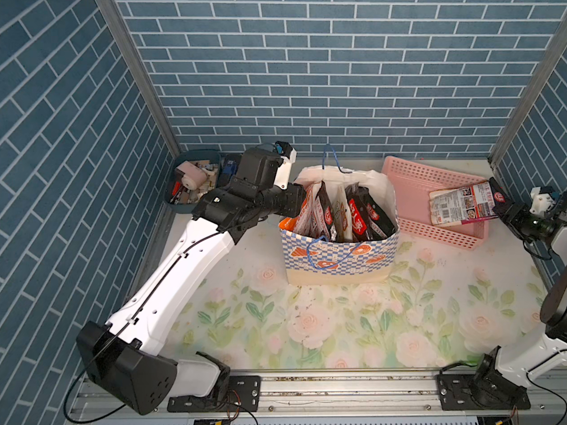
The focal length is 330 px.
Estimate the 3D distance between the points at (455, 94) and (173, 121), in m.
0.95
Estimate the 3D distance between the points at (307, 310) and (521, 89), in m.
0.95
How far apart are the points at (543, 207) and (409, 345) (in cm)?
48.7
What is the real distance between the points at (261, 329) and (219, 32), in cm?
80.5
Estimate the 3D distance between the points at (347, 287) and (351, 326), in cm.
10.4
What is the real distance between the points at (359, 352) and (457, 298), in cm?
31.0
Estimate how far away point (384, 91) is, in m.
1.05
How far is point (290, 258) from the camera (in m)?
0.80
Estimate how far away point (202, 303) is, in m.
0.89
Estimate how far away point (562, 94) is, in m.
0.94
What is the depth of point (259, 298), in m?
0.90
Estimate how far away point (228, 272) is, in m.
0.95
